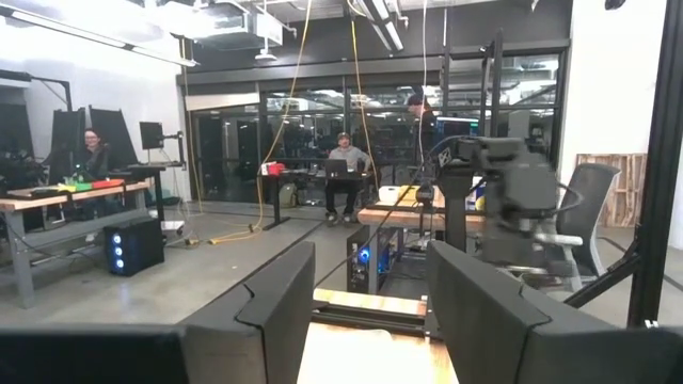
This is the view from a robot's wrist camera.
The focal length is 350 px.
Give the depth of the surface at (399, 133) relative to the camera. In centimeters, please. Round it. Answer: 474
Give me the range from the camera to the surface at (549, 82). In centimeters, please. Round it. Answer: 457
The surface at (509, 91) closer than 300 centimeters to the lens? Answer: no
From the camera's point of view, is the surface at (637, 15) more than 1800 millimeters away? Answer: yes
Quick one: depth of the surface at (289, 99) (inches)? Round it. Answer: 205
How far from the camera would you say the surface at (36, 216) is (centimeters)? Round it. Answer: 291
